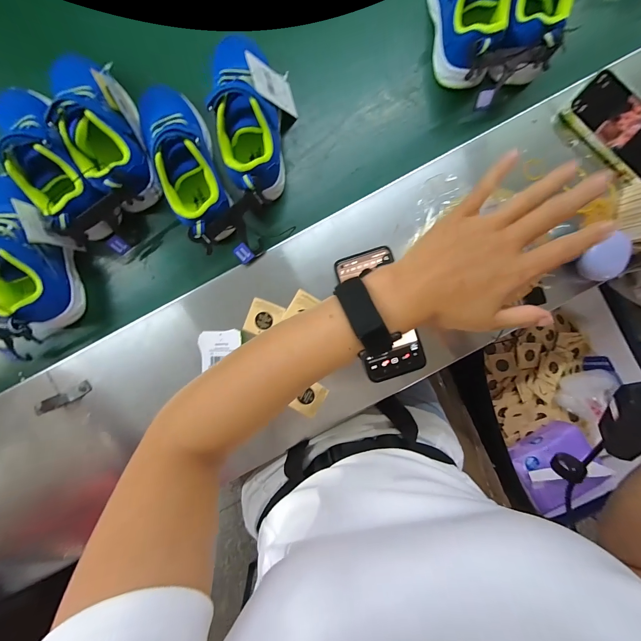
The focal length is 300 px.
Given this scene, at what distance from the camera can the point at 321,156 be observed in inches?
15.76

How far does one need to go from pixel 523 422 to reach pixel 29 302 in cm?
80.0

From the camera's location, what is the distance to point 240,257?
1.203 ft

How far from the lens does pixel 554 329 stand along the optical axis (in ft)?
1.920

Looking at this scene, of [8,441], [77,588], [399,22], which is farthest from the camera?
[8,441]

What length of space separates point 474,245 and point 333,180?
25.0cm

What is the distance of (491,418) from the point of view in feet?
1.624

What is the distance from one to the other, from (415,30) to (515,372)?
58.0cm

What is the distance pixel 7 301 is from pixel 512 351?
774 mm

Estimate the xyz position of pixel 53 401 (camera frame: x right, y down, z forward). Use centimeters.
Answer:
(-33.7, 10.2, 37.3)

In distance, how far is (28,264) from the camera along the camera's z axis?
34.5 centimetres

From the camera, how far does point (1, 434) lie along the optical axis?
50.0 cm

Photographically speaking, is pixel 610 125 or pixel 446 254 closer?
pixel 446 254

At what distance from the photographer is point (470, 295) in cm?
21.5

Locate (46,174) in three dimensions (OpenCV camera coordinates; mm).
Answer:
(-337, -180, 363)

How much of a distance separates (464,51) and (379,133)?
124mm

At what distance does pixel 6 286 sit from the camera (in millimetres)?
357

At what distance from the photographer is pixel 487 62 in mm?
350

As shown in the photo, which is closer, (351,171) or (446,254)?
(446,254)

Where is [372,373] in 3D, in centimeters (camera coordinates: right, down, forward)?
(6.5, 6.6, 36.8)

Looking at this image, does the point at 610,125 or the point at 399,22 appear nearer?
the point at 610,125

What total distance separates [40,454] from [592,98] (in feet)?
3.404

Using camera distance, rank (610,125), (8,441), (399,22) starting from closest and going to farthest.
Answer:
1. (610,125)
2. (399,22)
3. (8,441)
